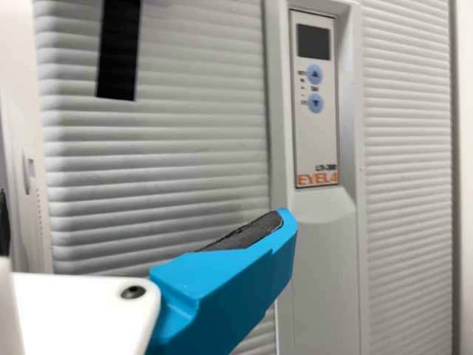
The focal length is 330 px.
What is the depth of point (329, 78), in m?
0.193
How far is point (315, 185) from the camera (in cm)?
19.4
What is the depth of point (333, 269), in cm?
19.8
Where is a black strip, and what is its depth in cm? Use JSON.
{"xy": [119, 52], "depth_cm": 15.1}
